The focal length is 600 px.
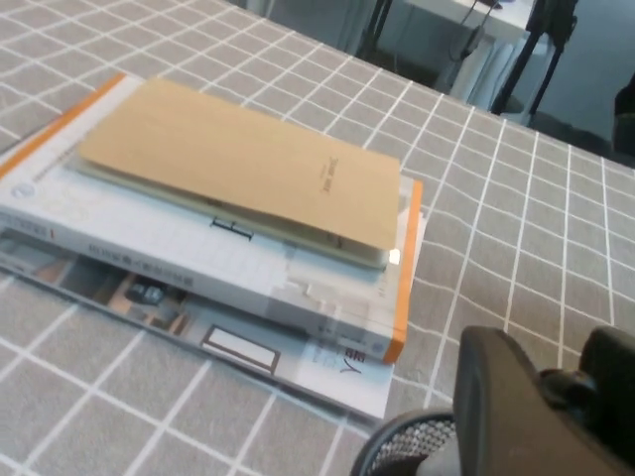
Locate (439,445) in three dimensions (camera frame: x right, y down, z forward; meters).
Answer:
(0.046, 0.072, 0.217)

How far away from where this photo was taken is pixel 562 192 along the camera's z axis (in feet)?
1.905

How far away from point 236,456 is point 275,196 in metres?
0.168

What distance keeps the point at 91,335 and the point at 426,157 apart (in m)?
0.357

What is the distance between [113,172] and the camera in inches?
14.80

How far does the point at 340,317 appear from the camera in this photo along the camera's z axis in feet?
1.117

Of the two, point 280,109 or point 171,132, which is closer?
point 171,132

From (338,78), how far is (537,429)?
0.605m

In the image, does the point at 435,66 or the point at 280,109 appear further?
the point at 435,66

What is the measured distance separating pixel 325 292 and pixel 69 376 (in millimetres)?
144

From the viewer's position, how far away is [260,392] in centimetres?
31.5

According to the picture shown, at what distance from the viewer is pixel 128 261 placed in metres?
0.343

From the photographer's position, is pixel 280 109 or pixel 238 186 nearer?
pixel 238 186

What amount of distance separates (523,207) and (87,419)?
0.407 meters

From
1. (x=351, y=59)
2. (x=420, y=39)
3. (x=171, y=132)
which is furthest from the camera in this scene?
(x=420, y=39)

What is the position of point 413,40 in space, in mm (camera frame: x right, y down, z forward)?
(326, -661, 1939)

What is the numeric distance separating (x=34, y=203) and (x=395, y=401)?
232 mm

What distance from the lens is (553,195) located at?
0.570m

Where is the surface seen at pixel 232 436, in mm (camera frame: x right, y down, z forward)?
(-38, 92, 291)

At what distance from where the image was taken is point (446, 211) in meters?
0.498

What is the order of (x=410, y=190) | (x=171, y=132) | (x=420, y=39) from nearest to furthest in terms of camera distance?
(x=171, y=132), (x=410, y=190), (x=420, y=39)

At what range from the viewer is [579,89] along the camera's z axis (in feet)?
6.423

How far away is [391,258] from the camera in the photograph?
39.5 cm
